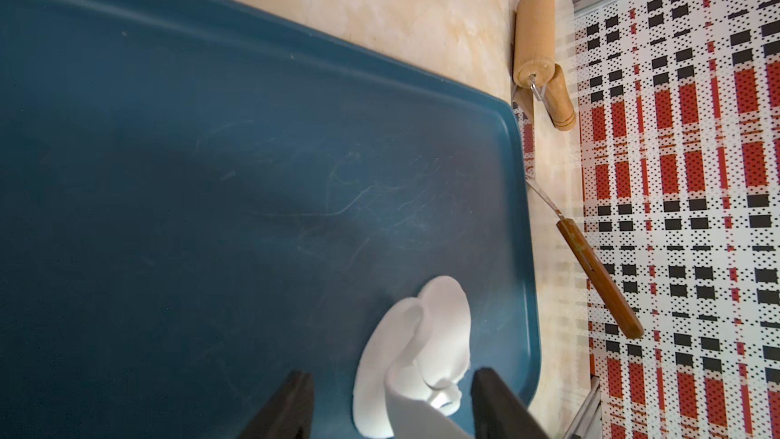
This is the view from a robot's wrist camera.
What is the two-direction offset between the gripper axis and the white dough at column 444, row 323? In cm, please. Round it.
Move the gripper 4 cm to the right and 6 cm down.
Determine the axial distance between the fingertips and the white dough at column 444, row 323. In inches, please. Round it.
The white dough at column 444, row 323: 3 in.
